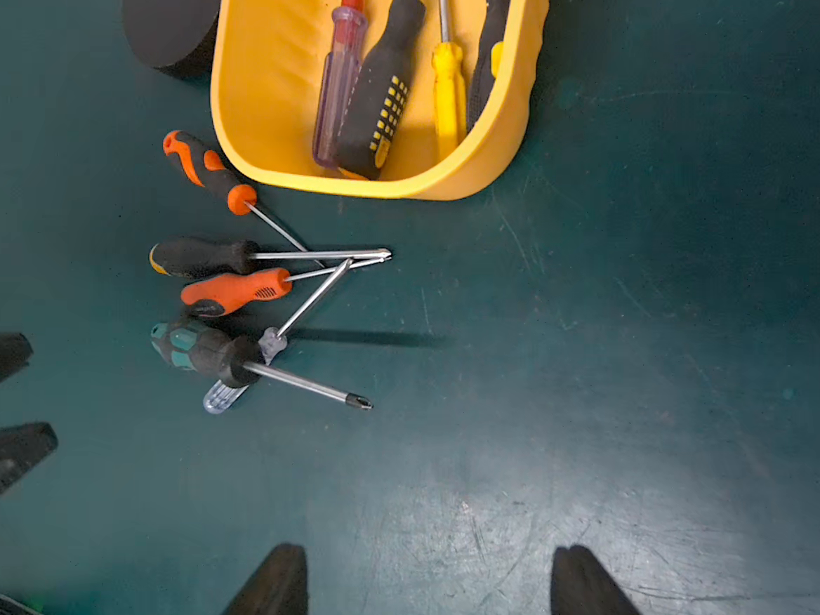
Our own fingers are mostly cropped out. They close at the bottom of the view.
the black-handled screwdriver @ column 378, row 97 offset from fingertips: left by 1.8 centimeters / up by 6.9 centimeters / forward by 21.3 centimeters
